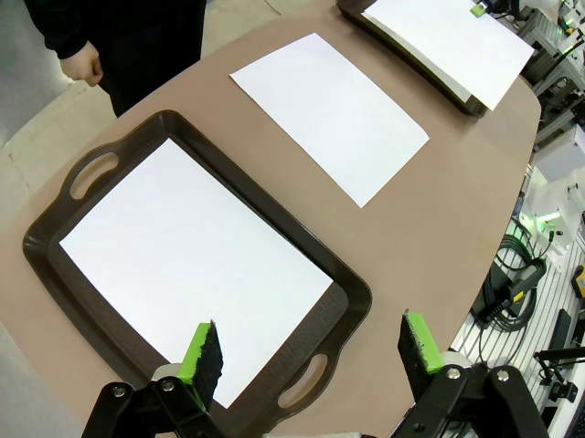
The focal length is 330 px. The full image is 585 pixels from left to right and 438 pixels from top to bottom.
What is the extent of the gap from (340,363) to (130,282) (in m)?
0.28

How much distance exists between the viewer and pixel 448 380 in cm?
8.5

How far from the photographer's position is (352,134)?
1.673 ft

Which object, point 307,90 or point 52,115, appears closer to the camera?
point 307,90

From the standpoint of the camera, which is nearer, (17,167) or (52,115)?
(17,167)

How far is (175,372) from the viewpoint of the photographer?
0.330 ft

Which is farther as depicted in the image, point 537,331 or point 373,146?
point 537,331

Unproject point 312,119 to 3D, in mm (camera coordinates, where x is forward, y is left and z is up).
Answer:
(501, -31, 161)

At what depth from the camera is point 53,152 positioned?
4.127ft

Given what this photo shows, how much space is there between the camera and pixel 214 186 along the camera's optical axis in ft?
1.39

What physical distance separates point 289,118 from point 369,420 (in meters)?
0.45

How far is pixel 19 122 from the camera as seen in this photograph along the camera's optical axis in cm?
124.9

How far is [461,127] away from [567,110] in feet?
5.92

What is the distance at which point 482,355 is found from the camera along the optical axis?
60.5 centimetres

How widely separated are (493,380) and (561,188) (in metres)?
0.90

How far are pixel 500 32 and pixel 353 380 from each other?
2.268 ft

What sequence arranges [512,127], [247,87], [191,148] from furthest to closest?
[512,127] > [247,87] > [191,148]

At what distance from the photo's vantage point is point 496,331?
2.063 feet

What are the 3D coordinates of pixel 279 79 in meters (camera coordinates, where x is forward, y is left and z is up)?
(0.512, 0.021, 0.236)

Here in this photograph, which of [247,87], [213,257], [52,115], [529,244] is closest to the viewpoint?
[213,257]

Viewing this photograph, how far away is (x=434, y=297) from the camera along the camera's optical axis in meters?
0.46

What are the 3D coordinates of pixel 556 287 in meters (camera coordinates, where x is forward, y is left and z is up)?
(0.749, -0.787, -0.195)

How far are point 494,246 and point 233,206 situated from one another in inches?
17.88
